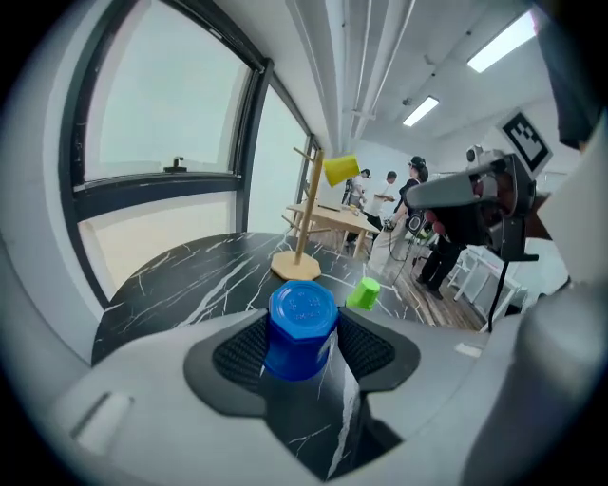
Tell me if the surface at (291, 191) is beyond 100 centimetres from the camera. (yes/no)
yes
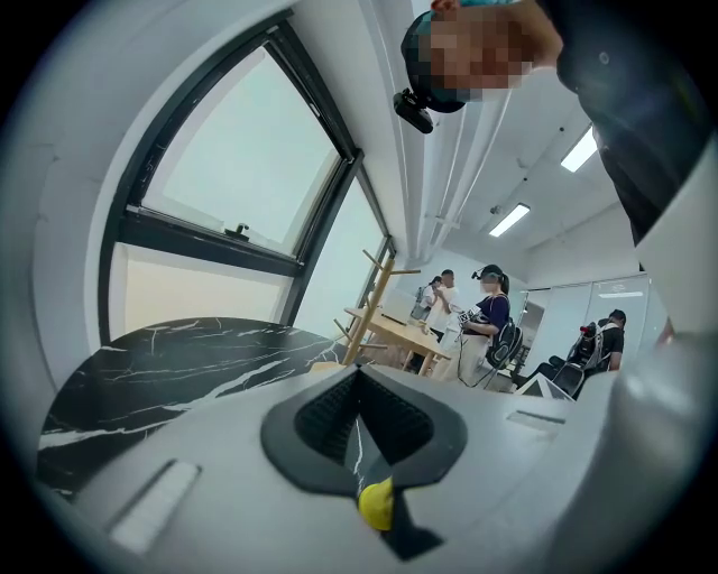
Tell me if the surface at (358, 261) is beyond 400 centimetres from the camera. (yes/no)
no
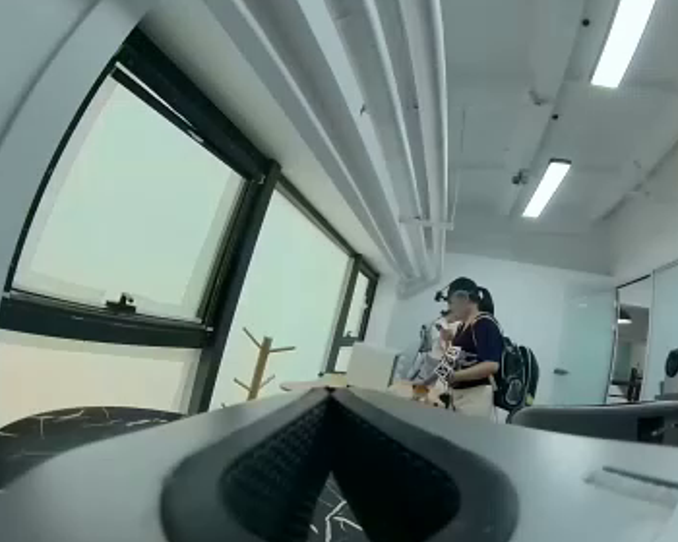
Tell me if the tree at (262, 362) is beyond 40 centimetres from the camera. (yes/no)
yes
